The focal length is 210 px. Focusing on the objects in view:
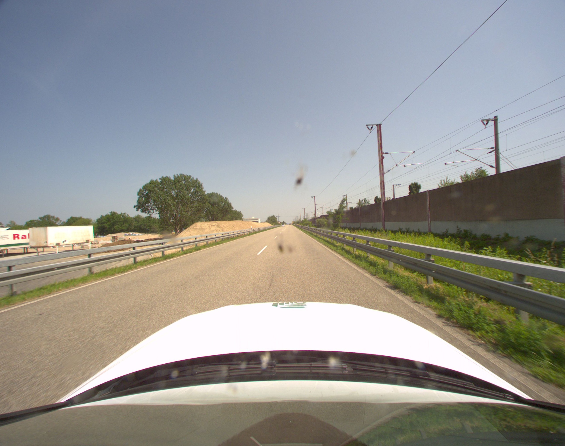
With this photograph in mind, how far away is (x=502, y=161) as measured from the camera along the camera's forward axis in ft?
73.3

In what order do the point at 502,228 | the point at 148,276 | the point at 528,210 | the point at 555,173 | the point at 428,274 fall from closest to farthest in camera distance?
the point at 428,274
the point at 148,276
the point at 555,173
the point at 528,210
the point at 502,228

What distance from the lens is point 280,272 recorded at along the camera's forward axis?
6553 mm

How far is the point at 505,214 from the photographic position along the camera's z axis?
9.88 metres

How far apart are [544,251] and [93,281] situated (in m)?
15.0

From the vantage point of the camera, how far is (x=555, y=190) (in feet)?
26.2

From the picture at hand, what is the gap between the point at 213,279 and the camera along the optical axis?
596cm

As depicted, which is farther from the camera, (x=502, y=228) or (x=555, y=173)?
(x=502, y=228)

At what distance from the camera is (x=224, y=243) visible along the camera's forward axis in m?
17.9

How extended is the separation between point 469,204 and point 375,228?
1285 cm

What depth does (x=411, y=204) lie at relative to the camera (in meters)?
17.5

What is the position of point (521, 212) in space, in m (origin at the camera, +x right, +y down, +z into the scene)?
(10.22, -0.40, 9.17)

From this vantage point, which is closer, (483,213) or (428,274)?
(428,274)

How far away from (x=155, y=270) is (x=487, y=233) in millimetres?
15234

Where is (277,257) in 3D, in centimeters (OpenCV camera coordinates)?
(-40, 159, 948)

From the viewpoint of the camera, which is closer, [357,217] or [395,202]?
[395,202]

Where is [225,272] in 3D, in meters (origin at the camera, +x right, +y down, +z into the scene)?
(-1.95, 1.60, 6.77)

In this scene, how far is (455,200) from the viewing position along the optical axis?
12.8 metres

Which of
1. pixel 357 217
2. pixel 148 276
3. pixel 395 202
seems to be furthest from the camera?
pixel 357 217

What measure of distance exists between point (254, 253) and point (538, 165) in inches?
500

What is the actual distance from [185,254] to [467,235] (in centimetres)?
1568

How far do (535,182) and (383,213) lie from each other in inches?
552

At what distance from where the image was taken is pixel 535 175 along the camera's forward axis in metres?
8.63
